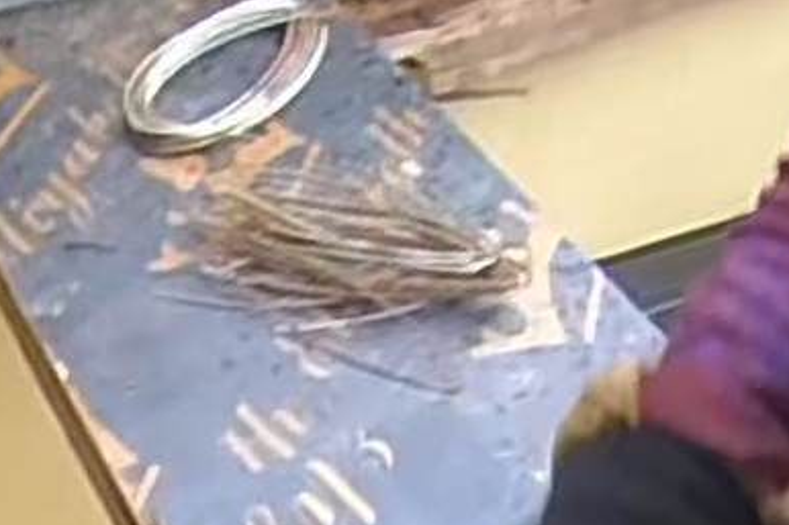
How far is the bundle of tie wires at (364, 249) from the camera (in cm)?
81.8
